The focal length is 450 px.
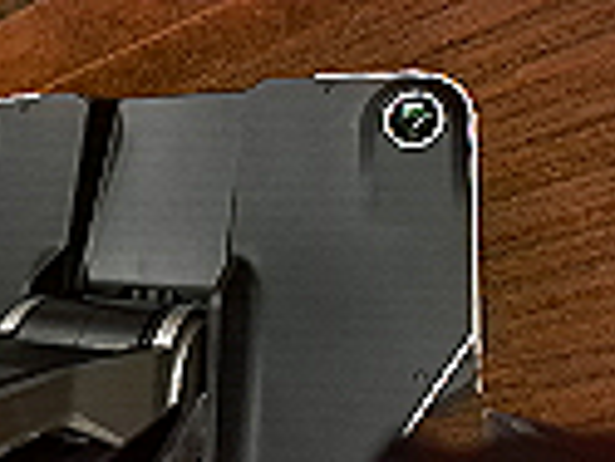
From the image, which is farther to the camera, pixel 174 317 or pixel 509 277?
pixel 509 277

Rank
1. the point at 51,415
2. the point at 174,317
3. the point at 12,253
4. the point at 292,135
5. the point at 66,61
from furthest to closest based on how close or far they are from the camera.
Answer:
the point at 66,61 → the point at 12,253 → the point at 292,135 → the point at 174,317 → the point at 51,415

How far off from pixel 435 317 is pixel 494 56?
466 mm

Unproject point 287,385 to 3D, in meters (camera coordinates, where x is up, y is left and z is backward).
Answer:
(-0.139, 0.018, -0.398)

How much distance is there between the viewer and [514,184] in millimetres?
666

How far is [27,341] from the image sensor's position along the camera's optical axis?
1.081 feet

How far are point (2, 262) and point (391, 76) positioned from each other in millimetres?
464

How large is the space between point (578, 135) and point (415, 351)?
1.515 ft

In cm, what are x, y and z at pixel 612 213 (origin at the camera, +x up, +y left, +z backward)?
(2.4, -42.5, -64.9)

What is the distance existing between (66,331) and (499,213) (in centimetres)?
58.6

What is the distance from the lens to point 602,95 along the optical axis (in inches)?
25.71

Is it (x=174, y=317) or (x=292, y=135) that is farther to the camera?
(x=292, y=135)

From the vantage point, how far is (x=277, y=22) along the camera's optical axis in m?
0.718

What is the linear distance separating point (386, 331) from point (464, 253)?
0.097 metres

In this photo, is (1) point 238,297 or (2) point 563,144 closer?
(1) point 238,297

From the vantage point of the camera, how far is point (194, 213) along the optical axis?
474 millimetres

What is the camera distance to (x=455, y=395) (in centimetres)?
37.9

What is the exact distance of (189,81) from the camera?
0.737 metres

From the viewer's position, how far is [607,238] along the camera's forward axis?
2.133ft

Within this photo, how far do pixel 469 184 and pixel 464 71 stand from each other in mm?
352

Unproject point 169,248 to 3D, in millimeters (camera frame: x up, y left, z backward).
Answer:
(-19, 150, -473)

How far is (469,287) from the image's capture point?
0.390 meters

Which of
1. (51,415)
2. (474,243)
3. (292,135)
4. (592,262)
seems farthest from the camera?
(592,262)
